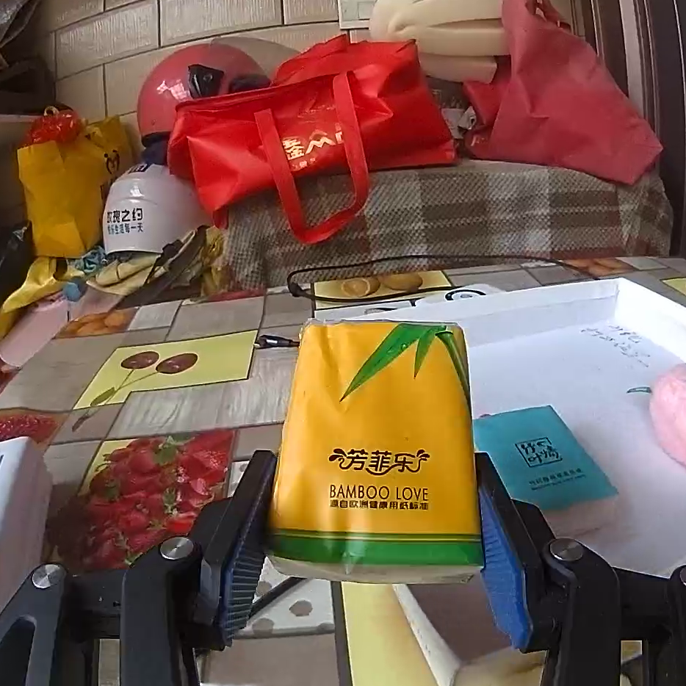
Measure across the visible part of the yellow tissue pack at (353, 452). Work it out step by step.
Physical size ≈ 4.6 cm
Edges: (279, 452), (474, 452)
Apparent size = 474 - 279 = 195 px
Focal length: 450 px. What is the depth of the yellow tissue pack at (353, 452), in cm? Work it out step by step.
Distance from the camera = focal length × physical size / apparent size = 450 × 4.6 / 195 = 10.6 cm
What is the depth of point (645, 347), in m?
0.33
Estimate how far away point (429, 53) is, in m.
0.62
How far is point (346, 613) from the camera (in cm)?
16.2
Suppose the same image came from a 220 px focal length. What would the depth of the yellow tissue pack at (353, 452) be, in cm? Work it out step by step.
Distance from the camera = focal length × physical size / apparent size = 220 × 4.6 / 195 = 5.2 cm
